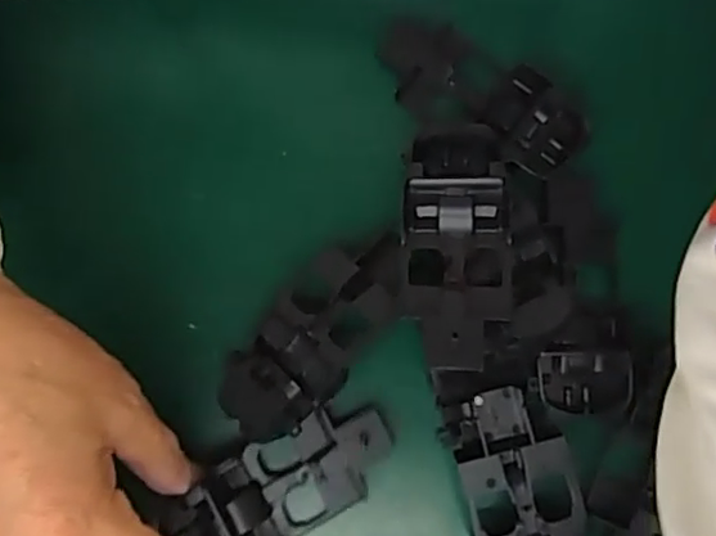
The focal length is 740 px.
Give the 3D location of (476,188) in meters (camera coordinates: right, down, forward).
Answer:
(0.047, -0.033, 0.298)

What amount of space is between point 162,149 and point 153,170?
0.01m

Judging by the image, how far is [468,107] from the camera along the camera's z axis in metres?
0.34

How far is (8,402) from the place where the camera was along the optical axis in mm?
227

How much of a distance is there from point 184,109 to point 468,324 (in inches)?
7.72

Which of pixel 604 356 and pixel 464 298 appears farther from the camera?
pixel 604 356

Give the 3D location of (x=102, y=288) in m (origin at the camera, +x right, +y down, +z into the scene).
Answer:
(-0.124, 0.010, 0.354)

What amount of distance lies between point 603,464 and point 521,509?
0.05 metres

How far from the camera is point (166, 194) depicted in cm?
37.6

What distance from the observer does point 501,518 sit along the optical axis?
298 mm

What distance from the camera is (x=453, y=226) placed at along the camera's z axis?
30.0 centimetres

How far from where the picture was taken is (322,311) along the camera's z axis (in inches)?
12.24

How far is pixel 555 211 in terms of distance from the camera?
32.6cm

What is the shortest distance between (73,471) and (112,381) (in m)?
0.03

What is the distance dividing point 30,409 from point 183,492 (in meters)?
0.08

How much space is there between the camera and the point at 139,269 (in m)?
0.36

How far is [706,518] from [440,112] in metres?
0.20

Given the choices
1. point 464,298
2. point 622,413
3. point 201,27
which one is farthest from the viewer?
point 201,27

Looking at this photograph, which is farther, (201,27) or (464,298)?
(201,27)

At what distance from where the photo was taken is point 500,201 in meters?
0.30

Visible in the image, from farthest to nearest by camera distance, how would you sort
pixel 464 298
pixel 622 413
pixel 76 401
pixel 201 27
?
pixel 201 27, pixel 622 413, pixel 464 298, pixel 76 401

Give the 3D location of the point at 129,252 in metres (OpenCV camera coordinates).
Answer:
(-0.114, -0.008, 0.363)
